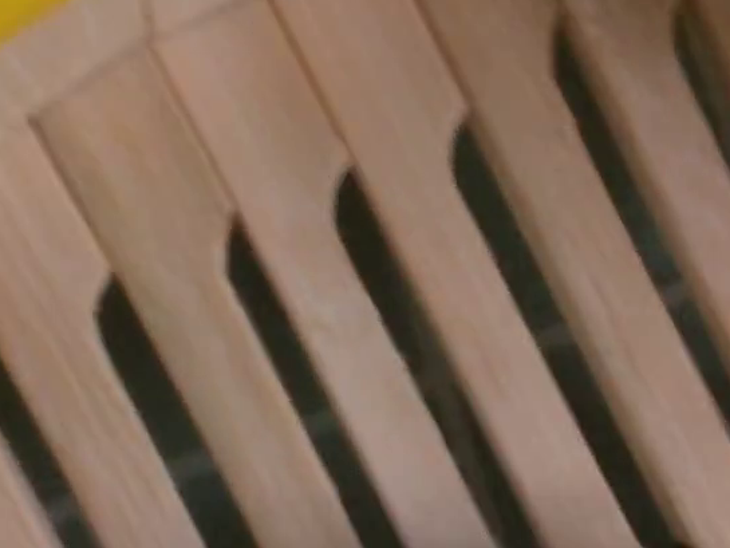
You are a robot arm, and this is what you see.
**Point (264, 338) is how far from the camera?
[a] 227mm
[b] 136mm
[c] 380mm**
b

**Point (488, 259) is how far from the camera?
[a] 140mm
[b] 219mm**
a

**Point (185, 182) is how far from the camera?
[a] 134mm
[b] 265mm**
a

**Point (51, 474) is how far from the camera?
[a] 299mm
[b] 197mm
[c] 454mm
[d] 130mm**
d

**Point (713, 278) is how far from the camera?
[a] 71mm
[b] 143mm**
b

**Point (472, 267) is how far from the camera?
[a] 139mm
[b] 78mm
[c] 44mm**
a

